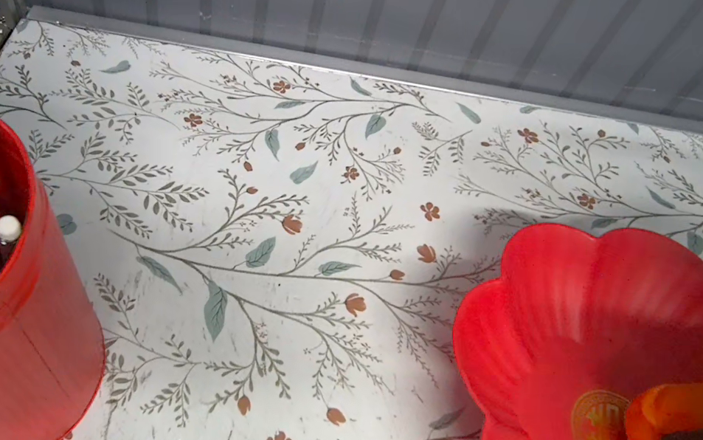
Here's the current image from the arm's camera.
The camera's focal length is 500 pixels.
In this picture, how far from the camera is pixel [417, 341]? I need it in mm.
About 356mm.
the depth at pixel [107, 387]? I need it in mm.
About 283mm.
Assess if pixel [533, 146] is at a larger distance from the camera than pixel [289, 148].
Yes.
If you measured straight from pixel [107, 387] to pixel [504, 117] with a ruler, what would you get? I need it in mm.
About 416mm.
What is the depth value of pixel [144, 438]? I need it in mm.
About 275mm.
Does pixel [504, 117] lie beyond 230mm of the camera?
Yes.
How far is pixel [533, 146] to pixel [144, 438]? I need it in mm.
About 405mm.
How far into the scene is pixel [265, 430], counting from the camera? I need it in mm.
About 297mm.
